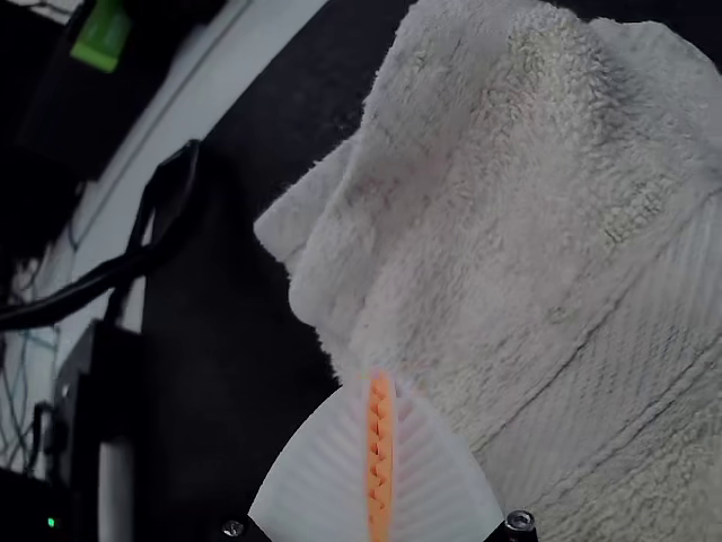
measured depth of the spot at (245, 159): 0.344 metres.
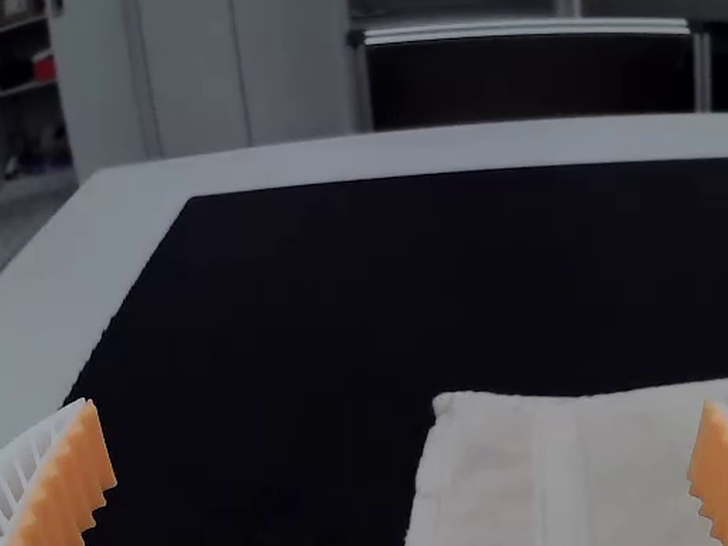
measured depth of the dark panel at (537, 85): 1.595 metres.
